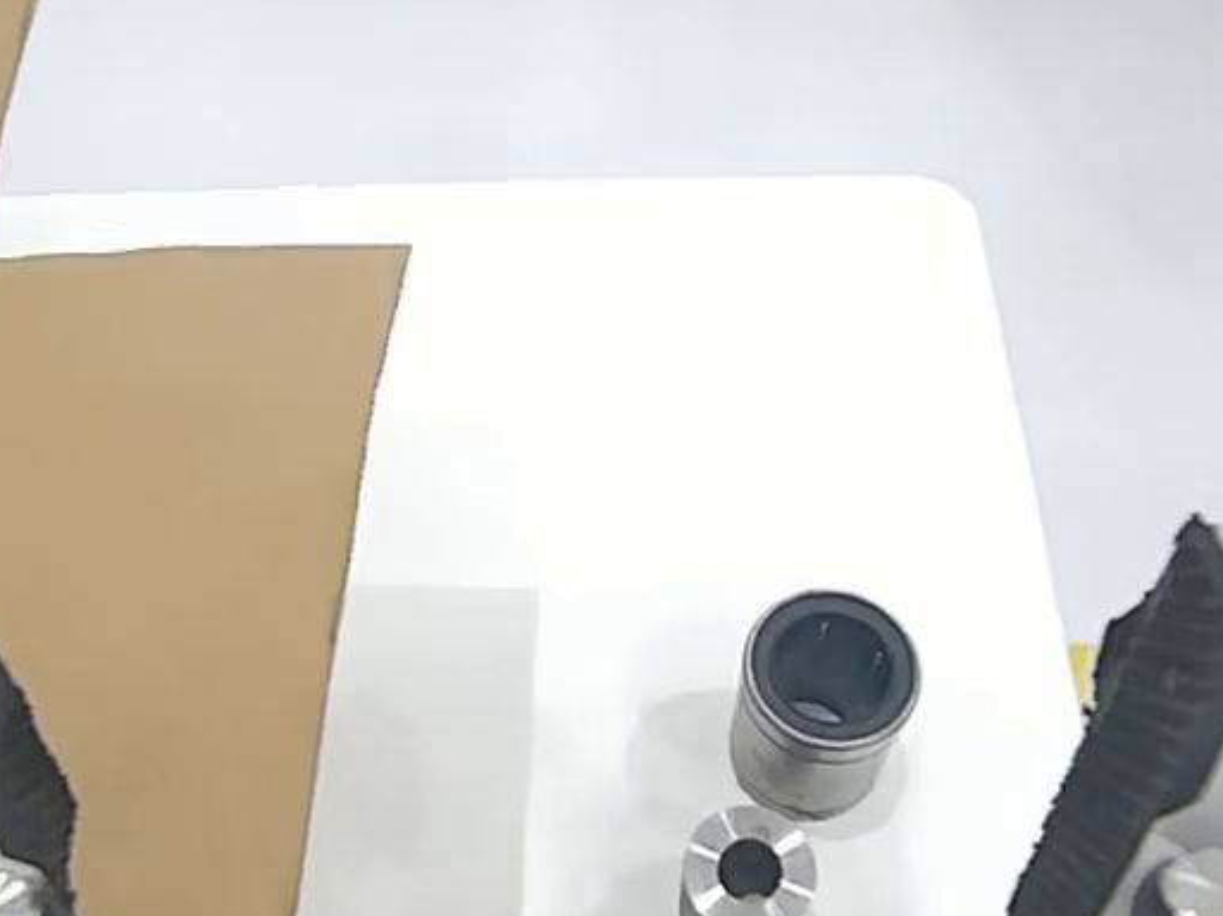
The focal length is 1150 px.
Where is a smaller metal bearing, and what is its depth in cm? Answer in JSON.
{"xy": [749, 867], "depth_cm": 33.1}
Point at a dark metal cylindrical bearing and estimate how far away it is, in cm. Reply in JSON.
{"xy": [823, 692], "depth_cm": 35.3}
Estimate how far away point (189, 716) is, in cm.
22.2
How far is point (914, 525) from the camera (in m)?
0.430
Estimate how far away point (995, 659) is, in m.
0.402
